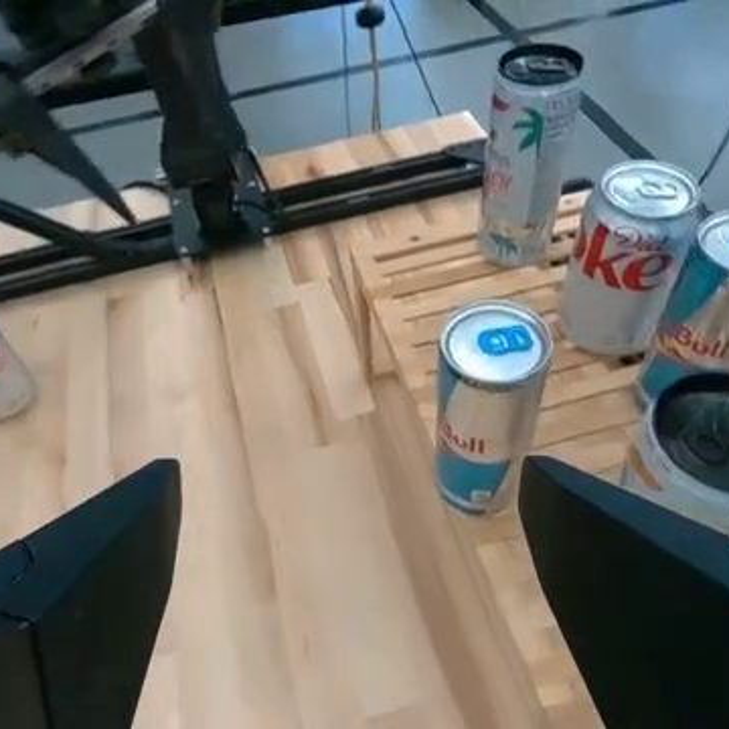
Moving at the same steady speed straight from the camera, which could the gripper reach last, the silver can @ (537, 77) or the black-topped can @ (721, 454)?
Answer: The silver can.
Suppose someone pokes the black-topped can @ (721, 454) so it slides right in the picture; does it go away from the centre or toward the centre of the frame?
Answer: Away from the centre.
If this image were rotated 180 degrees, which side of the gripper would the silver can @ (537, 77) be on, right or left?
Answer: Left.
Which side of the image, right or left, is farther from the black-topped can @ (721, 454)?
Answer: Left.
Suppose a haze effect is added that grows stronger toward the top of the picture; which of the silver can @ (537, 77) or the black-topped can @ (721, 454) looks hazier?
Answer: The silver can.
